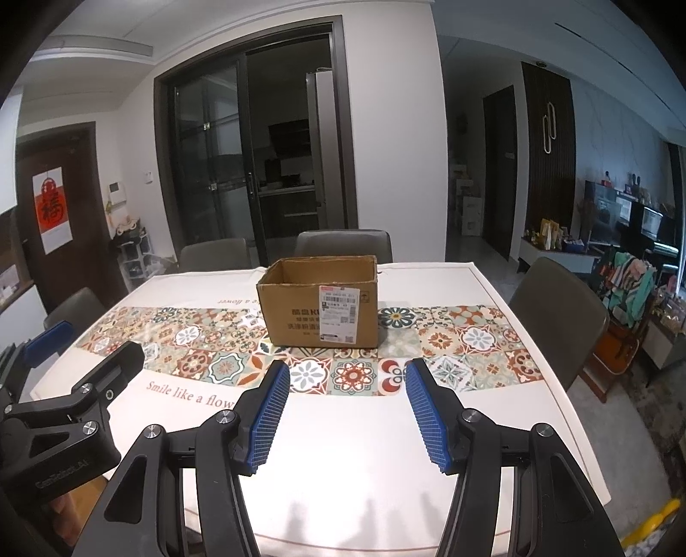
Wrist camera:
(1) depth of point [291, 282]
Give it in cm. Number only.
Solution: 62.9
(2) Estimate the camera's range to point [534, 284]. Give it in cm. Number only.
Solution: 59.8
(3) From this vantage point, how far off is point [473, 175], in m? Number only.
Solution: 3.250
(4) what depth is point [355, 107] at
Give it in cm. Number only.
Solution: 128.9
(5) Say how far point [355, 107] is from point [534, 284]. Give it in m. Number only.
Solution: 1.370
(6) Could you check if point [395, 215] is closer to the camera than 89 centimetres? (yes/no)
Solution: no
